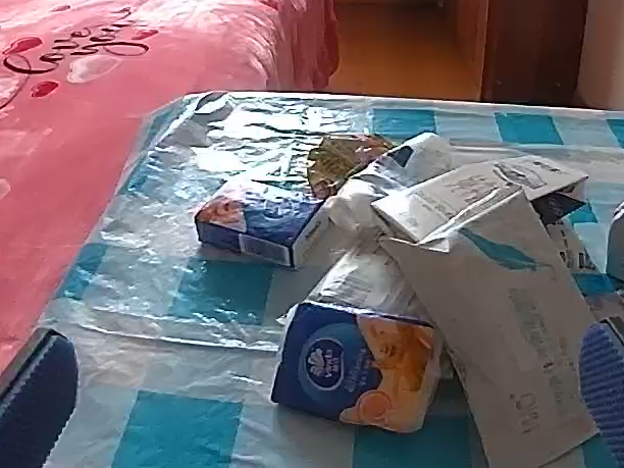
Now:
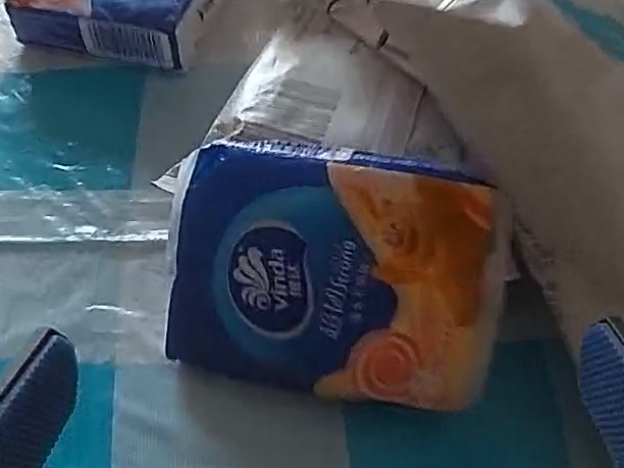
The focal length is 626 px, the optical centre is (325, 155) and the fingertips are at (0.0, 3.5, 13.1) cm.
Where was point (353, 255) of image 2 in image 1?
[364, 355]
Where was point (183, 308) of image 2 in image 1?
[281, 377]
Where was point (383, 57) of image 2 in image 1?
[398, 267]
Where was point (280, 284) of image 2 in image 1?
[329, 366]
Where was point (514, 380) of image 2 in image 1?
[447, 431]
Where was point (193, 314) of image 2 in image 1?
[285, 379]
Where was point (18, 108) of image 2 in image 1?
[200, 278]
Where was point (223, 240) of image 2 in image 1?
[305, 344]
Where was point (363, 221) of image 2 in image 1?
[370, 340]
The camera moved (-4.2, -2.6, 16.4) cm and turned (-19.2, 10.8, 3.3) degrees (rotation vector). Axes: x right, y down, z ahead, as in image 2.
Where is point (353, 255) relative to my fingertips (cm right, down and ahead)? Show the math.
Same point in image 1: (364, 355)
Lens distortion: too large to triangulate
Depth ~ 13.8 cm
Right of the camera = (x - centre x) * depth / focal length = (353 - 325) * 13.8 / 626 = 0.6 cm
Down from the camera = (y - centre y) * depth / focal length = (255 - 155) * 13.8 / 626 = 2.2 cm
From the fingertips = (right, down, depth) - fingertips = (0.6, 2.2, 13.8) - (0.0, 3.5, 13.1) = (0.6, -1.3, 0.7) cm
Would closing now pinch that exact spot? maybe
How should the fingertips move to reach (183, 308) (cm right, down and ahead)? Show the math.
Same point in image 1: (281, 377)
Lens distortion: too large to triangulate
Depth ~ 14.1 cm
Right of the camera ~ -3.4 cm
Down from the camera ~ 3.6 cm
From the fingertips = (right, down, depth) - fingertips = (-3.4, 3.6, 14.1) - (0.0, 3.5, 13.1) = (-3.4, 0.1, 1.0) cm
Would closing now pinch that exact spot? maybe
